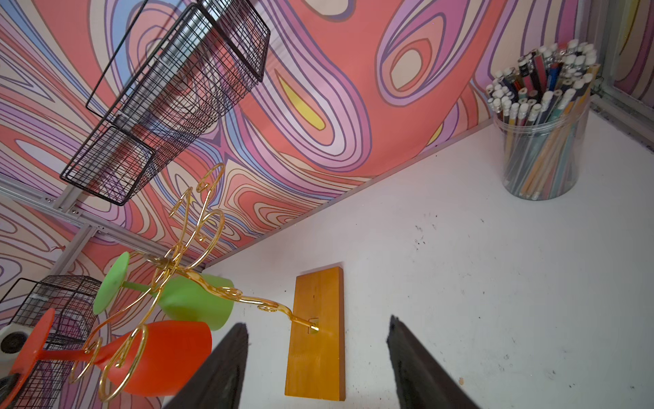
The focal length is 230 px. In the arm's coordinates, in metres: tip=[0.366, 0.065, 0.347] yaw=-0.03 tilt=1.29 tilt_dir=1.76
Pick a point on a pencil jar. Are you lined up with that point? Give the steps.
Pencil jar: pixel (542, 141)
Spot straight below the gripper: (466, 397)
Offset right in the image ≈ 0.195 m
Offset up in the image ≈ 0.212 m
Image right, in the arm's axes = (cos(yaw), sin(yaw)) = (cos(-0.03), sin(-0.03)) = (1.000, -0.030)
Image up, in the arm's axes = (-sin(yaw), cos(yaw)) = (0.030, 1.000)
Move = offset right × image right + offset up × image up = 0.195 × (1.000, -0.030) + 0.212 × (0.030, 1.000) = (0.201, 0.206) m
Target = tip + move = (0.366, 0.065) + (0.201, 0.206) = (0.567, 0.271) m
Length of the move = √(0.201² + 0.206²) = 0.288 m
Lined up (within 0.02 m)? 0.288 ≥ 0.02, so no
